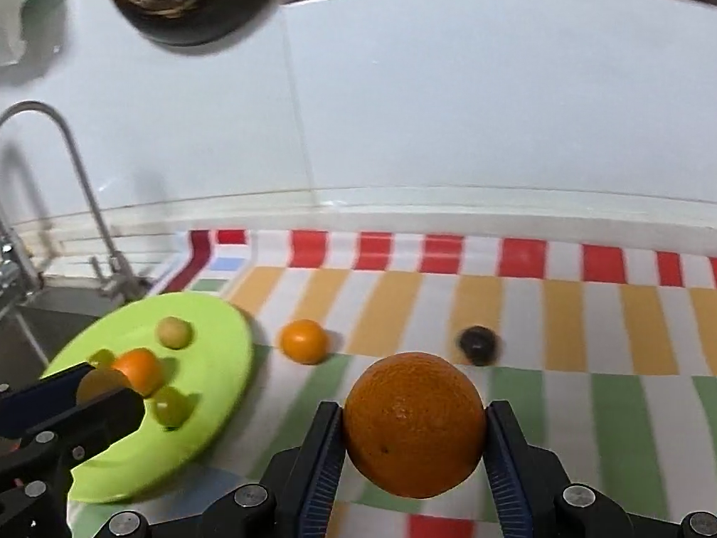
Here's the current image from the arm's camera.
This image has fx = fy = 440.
the large orange at <412, 410> is the destination; in depth from the camera, the lime-green plate at <211, 369> goes closer
Horizontally in the image, the lime-green plate at <211, 369> is, relative to the large orange at <412, 410>, to the left.
In this photo, the way the lime-green plate at <211, 369> must go, left or right, to reach the dark fruit at <479, 344> is right.
Relative to the dark fruit at <479, 344>, the large orange at <412, 410> in camera depth is closer.
